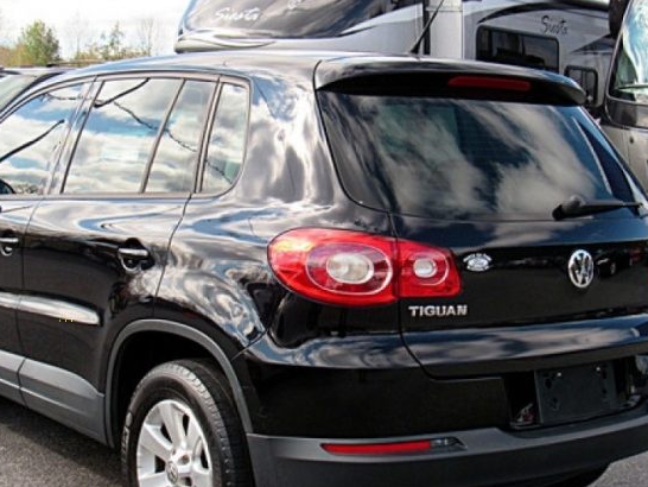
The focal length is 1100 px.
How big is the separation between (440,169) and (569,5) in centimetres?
1105

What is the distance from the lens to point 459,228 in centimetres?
340

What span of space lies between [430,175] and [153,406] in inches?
48.1

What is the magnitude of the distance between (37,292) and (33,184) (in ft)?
1.69

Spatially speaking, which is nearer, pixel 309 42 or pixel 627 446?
pixel 627 446

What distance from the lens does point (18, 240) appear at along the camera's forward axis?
14.9 feet

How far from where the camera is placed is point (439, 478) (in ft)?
10.6

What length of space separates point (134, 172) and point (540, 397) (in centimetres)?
172

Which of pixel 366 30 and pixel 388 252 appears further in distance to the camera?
pixel 366 30

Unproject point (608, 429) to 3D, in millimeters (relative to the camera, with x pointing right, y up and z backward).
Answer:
(921, -602, -3566)

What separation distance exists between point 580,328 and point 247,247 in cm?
111

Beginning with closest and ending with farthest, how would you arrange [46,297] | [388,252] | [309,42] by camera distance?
1. [388,252]
2. [46,297]
3. [309,42]

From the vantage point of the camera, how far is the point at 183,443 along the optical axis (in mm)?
3615

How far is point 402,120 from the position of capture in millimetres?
3588

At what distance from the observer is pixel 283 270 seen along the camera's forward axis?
3.31 m

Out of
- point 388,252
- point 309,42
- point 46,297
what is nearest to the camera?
point 388,252

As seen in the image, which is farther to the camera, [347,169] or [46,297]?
[46,297]

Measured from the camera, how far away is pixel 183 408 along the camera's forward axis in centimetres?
359

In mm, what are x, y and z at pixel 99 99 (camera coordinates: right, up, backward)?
(-922, 591, -4476)

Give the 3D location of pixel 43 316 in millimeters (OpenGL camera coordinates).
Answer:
(-1126, -293, -4364)

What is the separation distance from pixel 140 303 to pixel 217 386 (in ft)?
1.57

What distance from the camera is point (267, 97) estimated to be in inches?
146

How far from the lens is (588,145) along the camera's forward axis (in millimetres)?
4025
